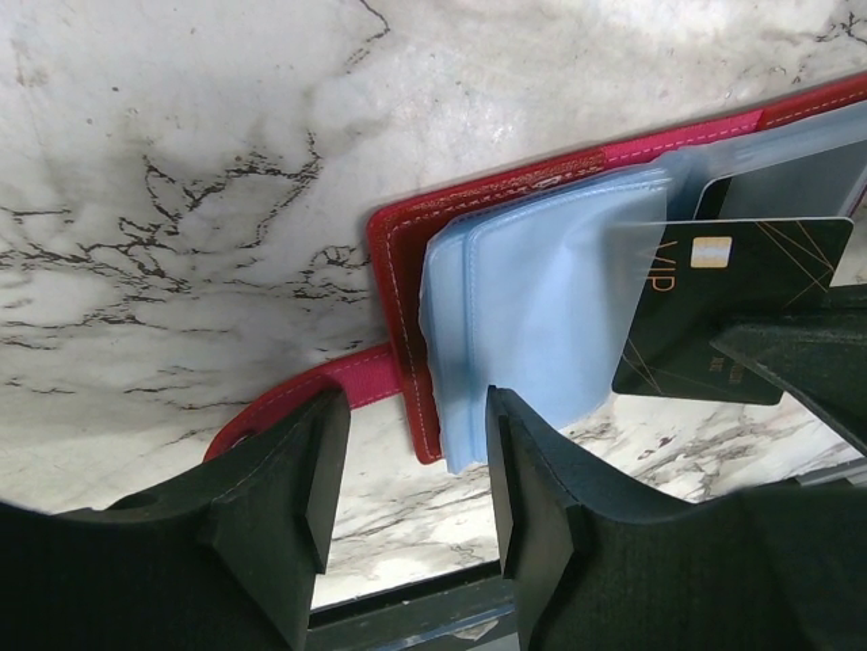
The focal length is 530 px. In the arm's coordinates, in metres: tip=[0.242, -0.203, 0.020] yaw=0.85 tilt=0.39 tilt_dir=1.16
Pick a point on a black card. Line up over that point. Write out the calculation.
Black card: at (718, 270)
Going straight down, the gripper lands at: (407, 386)
Gap right in the picture ≈ 0.084 m
Gap up in the picture ≈ 0.030 m
Picture right, in the arm's axes = (cos(yaw), sin(yaw)) = (cos(0.85), sin(0.85)) = (0.660, 0.751)
Picture up, in the arm's axes = (-sin(yaw), cos(yaw)) = (-0.751, 0.660)
Move = gap right × picture right + gap up × picture up = 0.084 × (0.660, 0.751) + 0.030 × (-0.751, 0.660) = (0.033, 0.083) m
Goal = tip + move = (0.242, -0.203) + (0.033, 0.083) = (0.275, -0.120) m
Length of the move = √(0.033² + 0.083²) = 0.089 m
Lined up to begin with (within 0.02 m)? 0.089 ≥ 0.02, so no
